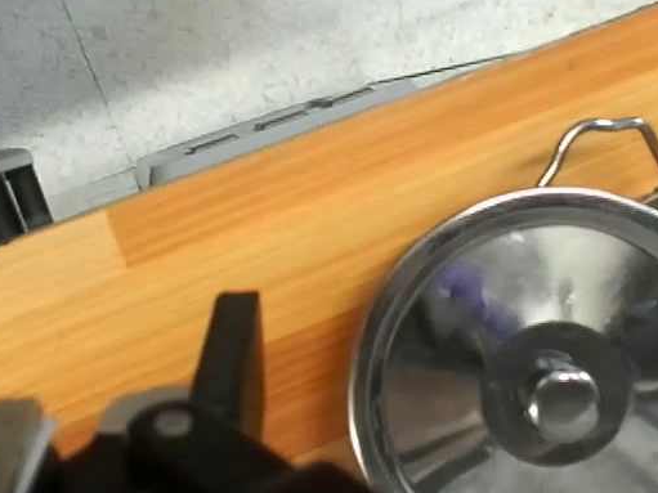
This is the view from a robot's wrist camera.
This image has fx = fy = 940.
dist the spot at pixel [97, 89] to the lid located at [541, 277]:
625 millimeters
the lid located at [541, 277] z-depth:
226 millimeters
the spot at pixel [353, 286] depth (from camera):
246 millimeters
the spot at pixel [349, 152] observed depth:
243 millimeters
